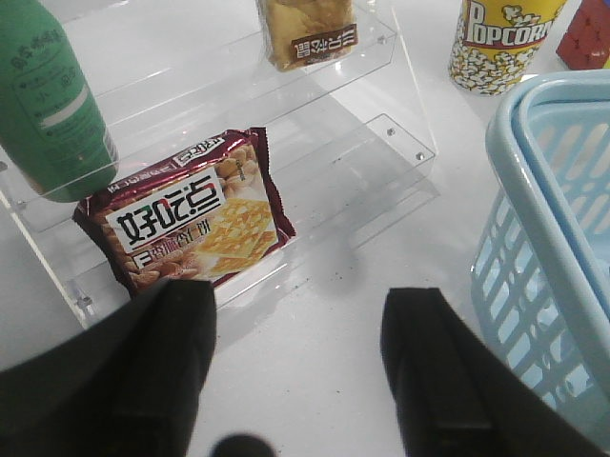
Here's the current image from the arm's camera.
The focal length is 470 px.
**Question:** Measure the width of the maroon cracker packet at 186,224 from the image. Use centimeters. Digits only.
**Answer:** 13.6

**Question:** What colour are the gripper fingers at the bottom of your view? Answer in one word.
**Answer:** Black

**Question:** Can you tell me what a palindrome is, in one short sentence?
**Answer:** A palindrome is a word or phrase that reads the same forwards and backwards.

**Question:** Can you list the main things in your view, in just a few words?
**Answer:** Snack packets, clear stand, green cylinder, popcorn container, basket, gripper fingers

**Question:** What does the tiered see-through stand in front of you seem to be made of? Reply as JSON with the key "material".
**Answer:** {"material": "clear plastic"}

